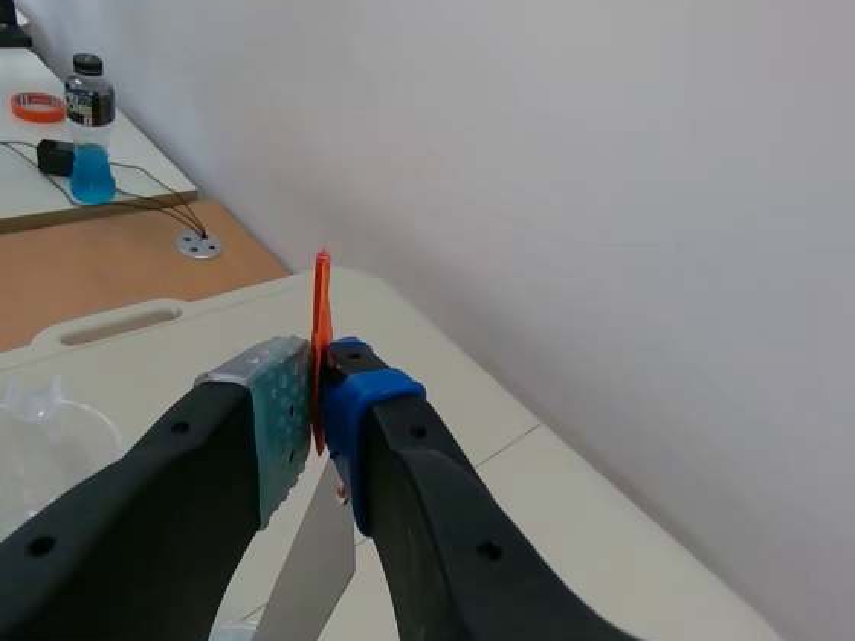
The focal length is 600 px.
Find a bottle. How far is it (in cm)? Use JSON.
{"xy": [89, 95], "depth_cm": 85.9}
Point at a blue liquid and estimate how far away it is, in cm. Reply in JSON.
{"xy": [93, 183], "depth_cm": 96.5}
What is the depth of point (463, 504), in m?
0.072
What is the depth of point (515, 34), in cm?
58.9
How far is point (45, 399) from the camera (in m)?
0.336
